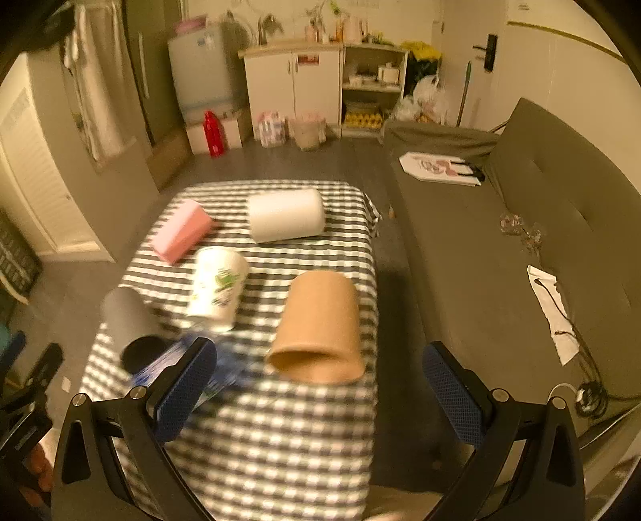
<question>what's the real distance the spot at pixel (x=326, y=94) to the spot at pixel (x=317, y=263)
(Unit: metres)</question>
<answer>The distance is about 1.720m.</answer>
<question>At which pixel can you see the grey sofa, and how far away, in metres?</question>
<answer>(x=501, y=249), 0.616m</answer>
